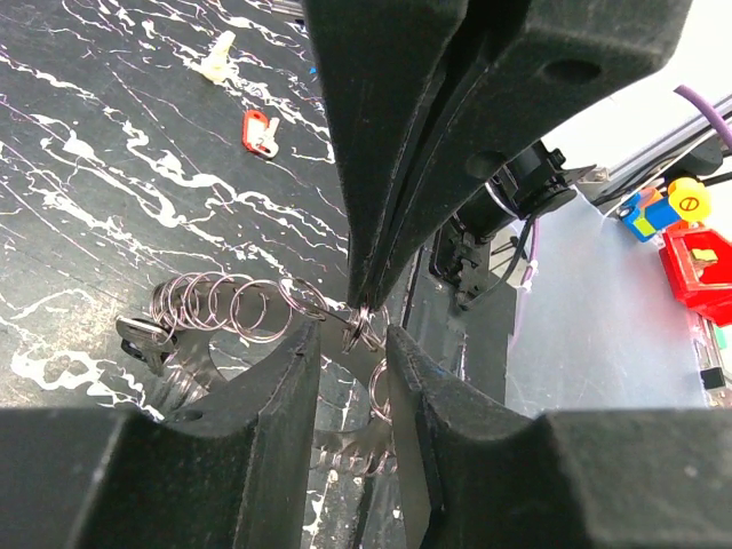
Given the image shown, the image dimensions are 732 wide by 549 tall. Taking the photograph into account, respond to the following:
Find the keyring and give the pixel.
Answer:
(223, 311)

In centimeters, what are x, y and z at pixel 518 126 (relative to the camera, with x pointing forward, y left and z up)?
(8.2, -3.0, 2.8)

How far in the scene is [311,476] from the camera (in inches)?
11.77

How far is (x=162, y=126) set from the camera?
36.0 cm

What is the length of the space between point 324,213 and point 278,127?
0.322 ft

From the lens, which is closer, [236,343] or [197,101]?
[236,343]

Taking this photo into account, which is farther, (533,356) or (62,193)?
(533,356)

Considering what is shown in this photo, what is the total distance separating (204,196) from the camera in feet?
1.153

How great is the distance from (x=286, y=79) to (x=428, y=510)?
18.71 inches

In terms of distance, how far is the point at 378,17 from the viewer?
0.061 m

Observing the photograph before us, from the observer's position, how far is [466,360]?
0.419 metres

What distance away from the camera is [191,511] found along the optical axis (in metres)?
0.044

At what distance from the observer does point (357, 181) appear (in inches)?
4.11

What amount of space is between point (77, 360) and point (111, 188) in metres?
0.126

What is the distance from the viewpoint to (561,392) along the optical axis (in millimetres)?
471

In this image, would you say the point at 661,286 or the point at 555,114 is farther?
the point at 661,286

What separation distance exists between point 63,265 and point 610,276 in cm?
66.2

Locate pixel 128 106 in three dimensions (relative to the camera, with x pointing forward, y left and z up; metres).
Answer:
(0.352, 0.181, 0.136)
